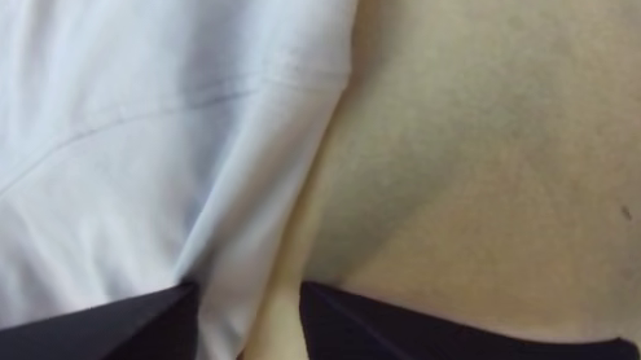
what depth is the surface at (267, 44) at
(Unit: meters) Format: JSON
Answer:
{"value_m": 0.103}
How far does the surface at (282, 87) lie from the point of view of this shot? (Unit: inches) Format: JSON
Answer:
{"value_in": 4.0}
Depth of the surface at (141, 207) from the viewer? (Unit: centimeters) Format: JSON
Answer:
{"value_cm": 11.6}
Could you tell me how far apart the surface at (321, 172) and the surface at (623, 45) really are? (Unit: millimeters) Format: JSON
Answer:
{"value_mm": 81}
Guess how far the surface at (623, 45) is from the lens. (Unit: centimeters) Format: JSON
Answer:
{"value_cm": 8.2}
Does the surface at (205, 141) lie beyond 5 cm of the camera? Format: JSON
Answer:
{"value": true}
